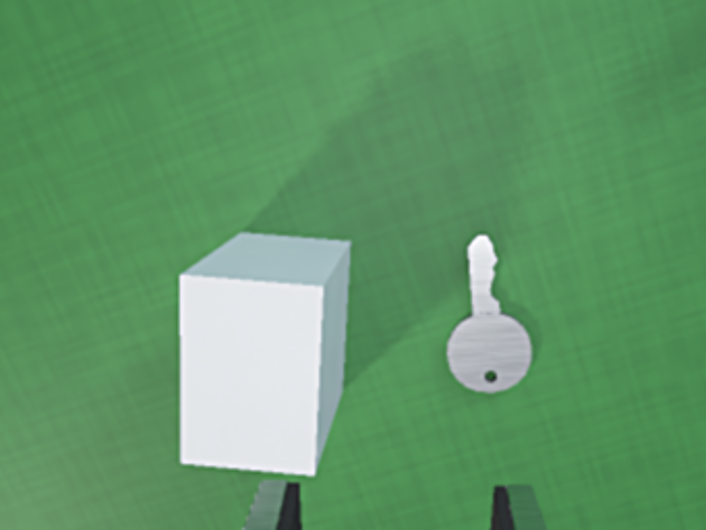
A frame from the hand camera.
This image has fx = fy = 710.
What is the direct line distance between the block at [263, 352] and the key at [487, 332]?
Approximately 0.075 m.
Looking at this photo, what's the depth of the block at [263, 352]?
Approximately 0.172 m.
Determine whether point [578, 363] is located at a distance greater than 0.1 m from the camera. Return a boolean.
True
Find which of point [230, 352] and the key at [487, 332] lies farther from the camera.
The key at [487, 332].
I need the depth offset of point [170, 506] relative to point [545, 230], please.
Approximately 0.038 m.
